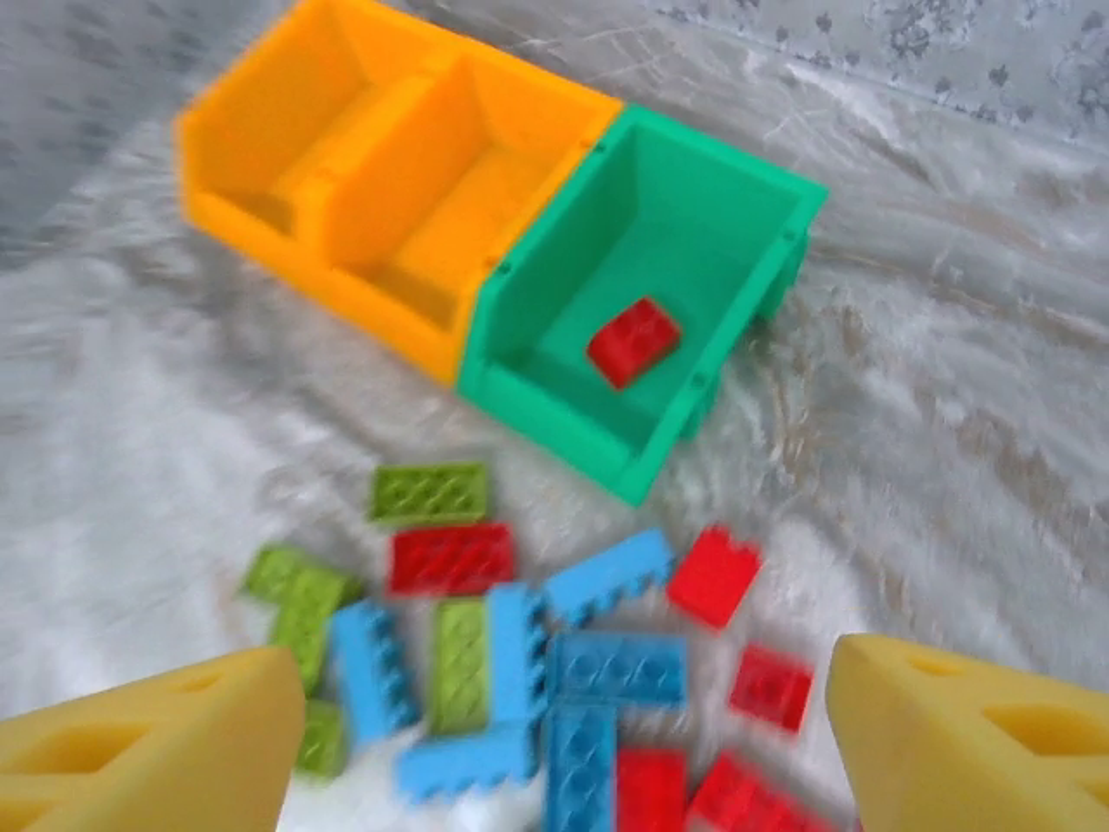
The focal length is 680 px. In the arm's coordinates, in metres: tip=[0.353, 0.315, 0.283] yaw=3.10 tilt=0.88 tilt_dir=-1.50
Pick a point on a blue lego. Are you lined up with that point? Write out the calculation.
Blue lego: pixel (607, 668)
Where the gripper would land, going straight down: (636, 707)
Error right in the image ~ -0.012 m
Error up in the image ~ 0.018 m
Image right, in the arm's axes = (cos(yaw), sin(yaw)) = (cos(3.10), sin(3.10)) = (-0.999, 0.042)
Image up, in the arm's axes = (-sin(yaw), cos(yaw)) = (-0.042, -0.999)
Move = error right * image right + error up * image up = -0.012 * (-0.999, 0.042) + 0.018 * (-0.042, -0.999) = (0.011, -0.018) m
New position = tip + move = (0.353, 0.315) + (0.011, -0.018) = (0.364, 0.297) m
Length of the move = sqrt(0.011**2 + (-0.018)**2) = 0.021 m
Lined up (within 0.02 m)? 0.021 >= 0.02, so no
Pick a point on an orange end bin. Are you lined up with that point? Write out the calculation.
Orange end bin: pixel (375, 151)
Where the gripper would land, going straight down: (636, 707)
Error right in the image ~ -0.128 m
Error up in the image ~ 0.294 m
Image right, in the arm's axes = (cos(yaw), sin(yaw)) = (cos(3.10), sin(3.10)) = (-0.999, 0.042)
Image up, in the arm's axes = (-sin(yaw), cos(yaw)) = (-0.042, -0.999)
Move = error right * image right + error up * image up = -0.128 * (-0.999, 0.042) + 0.294 * (-0.042, -0.999) = (0.116, -0.299) m
New position = tip + move = (0.353, 0.315) + (0.116, -0.299) = (0.469, 0.016) m
Length of the move = sqrt(0.116**2 + (-0.299)**2) = 0.321 m
Lined up (within 0.02 m)? 0.321 >= 0.02, so no
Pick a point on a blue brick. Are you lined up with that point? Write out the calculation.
Blue brick: pixel (583, 590)
Where the gripper would land, going straight down: (636, 707)
Error right in the image ~ -0.021 m
Error up in the image ~ 0.053 m
Image right, in the arm's axes = (cos(yaw), sin(yaw)) = (cos(3.10), sin(3.10)) = (-0.999, 0.042)
Image up, in the arm's axes = (-sin(yaw), cos(yaw)) = (-0.042, -0.999)
Move = error right * image right + error up * image up = -0.021 * (-0.999, 0.042) + 0.053 * (-0.042, -0.999) = (0.019, -0.054) m
New position = tip + move = (0.353, 0.315) + (0.019, -0.054) = (0.372, 0.261) m
Length of the move = sqrt(0.019**2 + (-0.054)**2) = 0.057 m
Lined up (within 0.02 m)? 0.057 >= 0.02, so no
